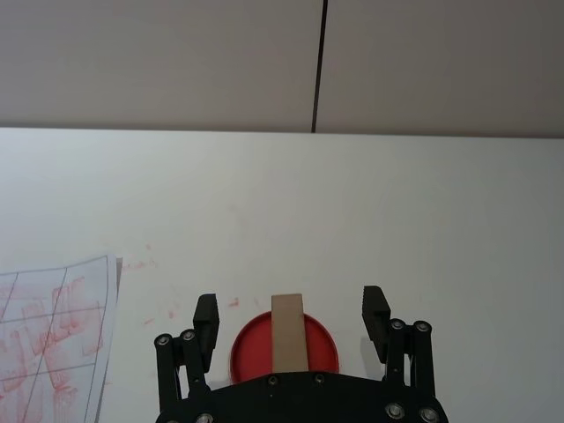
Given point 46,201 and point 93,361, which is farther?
point 46,201

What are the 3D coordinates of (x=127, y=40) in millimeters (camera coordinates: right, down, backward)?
(-162, -178, -355)

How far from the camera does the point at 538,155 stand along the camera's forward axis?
39.9 centimetres

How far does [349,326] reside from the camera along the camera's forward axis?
0.254m

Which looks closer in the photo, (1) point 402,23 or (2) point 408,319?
(2) point 408,319

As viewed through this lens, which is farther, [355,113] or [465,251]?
[355,113]

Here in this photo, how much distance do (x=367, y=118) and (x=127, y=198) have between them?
279 mm

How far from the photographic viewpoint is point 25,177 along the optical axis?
1.055 feet

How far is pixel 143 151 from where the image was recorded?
357mm

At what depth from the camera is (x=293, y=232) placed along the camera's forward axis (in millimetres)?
305

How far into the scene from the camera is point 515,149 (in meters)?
0.406

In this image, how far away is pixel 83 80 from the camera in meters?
0.381

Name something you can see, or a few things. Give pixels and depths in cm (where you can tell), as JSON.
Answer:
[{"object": "stamp", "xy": [287, 340]}, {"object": "dish", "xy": [251, 347], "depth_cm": 21.6}]

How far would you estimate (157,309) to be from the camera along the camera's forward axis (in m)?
0.253

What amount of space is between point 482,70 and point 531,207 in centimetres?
15.8

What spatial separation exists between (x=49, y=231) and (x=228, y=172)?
6.40 inches

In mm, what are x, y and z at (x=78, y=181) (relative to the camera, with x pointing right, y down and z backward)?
(-193, -29, -324)

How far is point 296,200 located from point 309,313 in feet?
0.369
